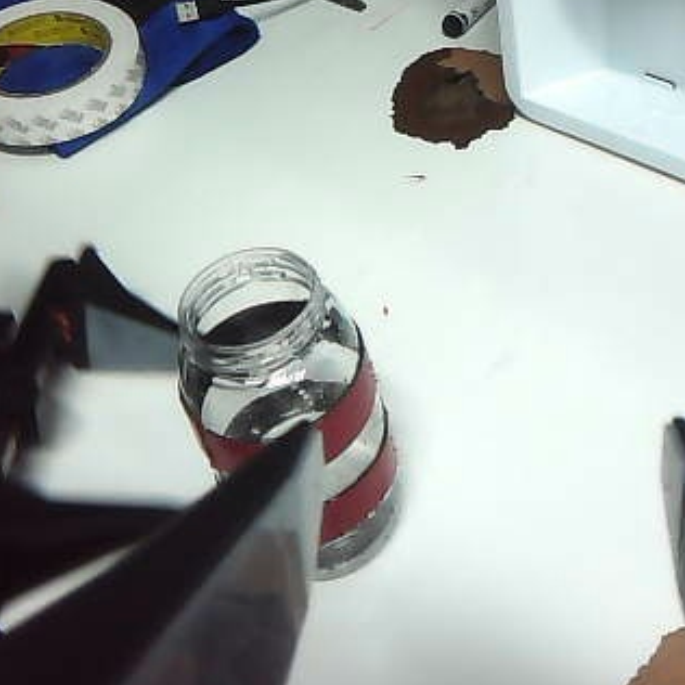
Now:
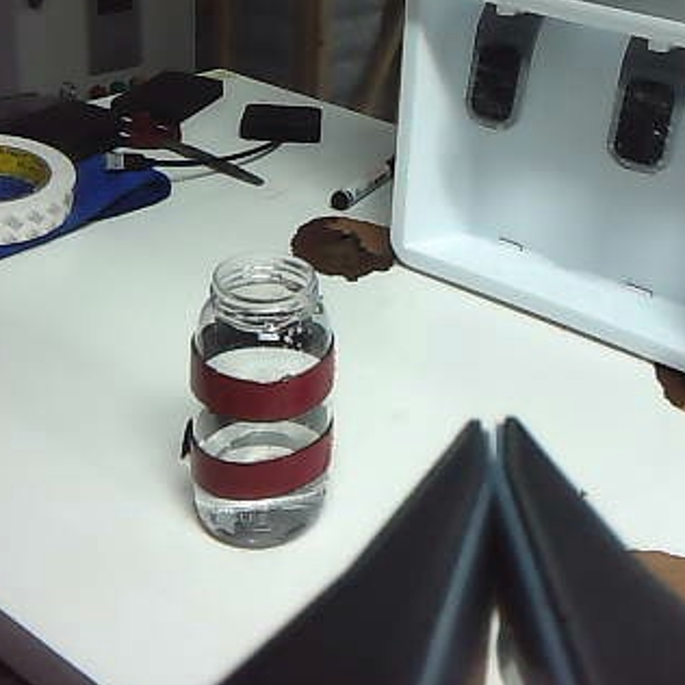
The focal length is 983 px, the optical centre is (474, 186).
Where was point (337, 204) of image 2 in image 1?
[449, 31]
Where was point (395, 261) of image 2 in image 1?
[515, 112]
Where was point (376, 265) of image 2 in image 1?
[492, 121]
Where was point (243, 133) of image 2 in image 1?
out of view
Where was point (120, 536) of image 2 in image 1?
hidden
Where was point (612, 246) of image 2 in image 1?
out of view
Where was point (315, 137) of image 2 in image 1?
out of view
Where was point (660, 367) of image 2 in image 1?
out of view
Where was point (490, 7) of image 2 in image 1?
out of view
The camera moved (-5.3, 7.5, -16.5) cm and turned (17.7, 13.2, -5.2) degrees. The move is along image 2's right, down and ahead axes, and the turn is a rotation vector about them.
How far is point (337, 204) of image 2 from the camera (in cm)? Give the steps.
Same point in image 1: (449, 31)
Lens distortion: small
With the camera's turn undone = (449, 31) rotated by (-17.7, -13.2, 5.2) degrees = (216, 326)
Shift in y = 326 - 204 = 122 px
Pixels from centre = 326 - 186 = 140 px
Depth = (focal length * move down - pixels from centre * move ahead) / shift = (983 * 7.5 - 140 * (-16.5)) / 122 = (7372.5 - (-2310)) / 122 = 9682.5 / 122 = 79.4 cm
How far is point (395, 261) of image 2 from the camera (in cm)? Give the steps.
Same point in image 1: (515, 112)
Lens distortion: small
With the camera's turn undone = (515, 112) rotated by (-17.7, -13.2, 5.2) degrees = (275, 416)
Shift in y = 416 - 261 = 155 px
Pixels from centre = 416 - 186 = 230 px
Depth = (focal length * move down - pixels from centre * move ahead) / shift = (983 * 7.5 - 230 * (-16.5)) / 155 = (7372.5 - (-3795)) / 155 = 11167.5 / 155 = 72.0 cm
